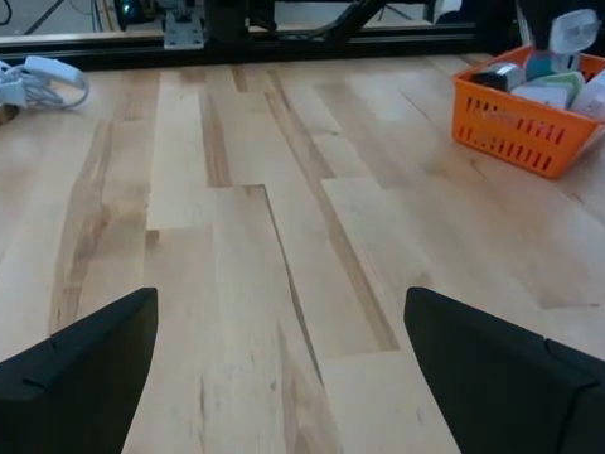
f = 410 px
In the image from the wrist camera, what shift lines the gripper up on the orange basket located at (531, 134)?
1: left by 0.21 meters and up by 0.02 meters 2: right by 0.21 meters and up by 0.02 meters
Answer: 2: right by 0.21 meters and up by 0.02 meters
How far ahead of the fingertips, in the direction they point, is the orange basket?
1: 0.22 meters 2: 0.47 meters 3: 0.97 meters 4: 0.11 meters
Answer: 1: 0.22 meters
